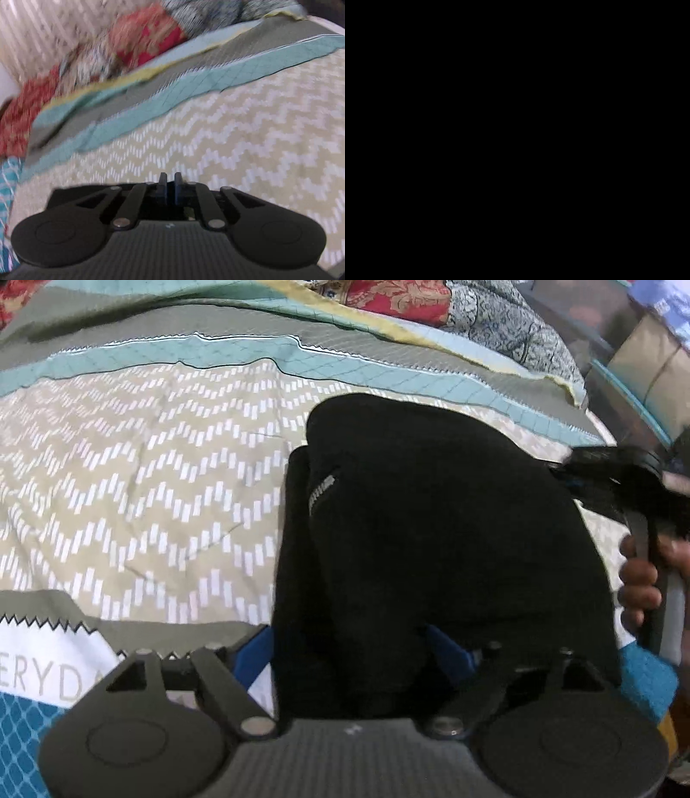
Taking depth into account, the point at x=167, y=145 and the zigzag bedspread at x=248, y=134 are 4.5 inches apart.
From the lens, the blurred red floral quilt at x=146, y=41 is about 18.1 inches away.
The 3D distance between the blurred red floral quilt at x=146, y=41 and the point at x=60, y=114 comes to 17.9 inches.
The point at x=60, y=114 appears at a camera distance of 22.2 inches.
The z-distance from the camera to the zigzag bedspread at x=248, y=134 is 6.9 inches.
